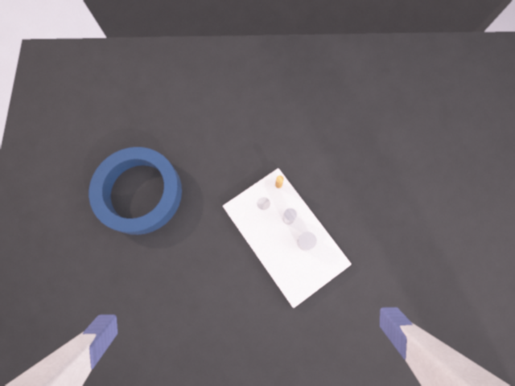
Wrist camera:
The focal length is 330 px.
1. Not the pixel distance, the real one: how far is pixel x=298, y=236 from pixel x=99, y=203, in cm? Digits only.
24
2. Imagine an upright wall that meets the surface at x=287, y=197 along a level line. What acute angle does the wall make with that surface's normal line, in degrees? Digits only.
0
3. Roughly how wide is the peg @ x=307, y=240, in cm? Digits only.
2
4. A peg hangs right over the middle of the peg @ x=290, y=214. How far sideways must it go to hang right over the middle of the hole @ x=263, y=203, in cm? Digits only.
4
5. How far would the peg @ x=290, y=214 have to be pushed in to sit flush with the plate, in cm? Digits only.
3
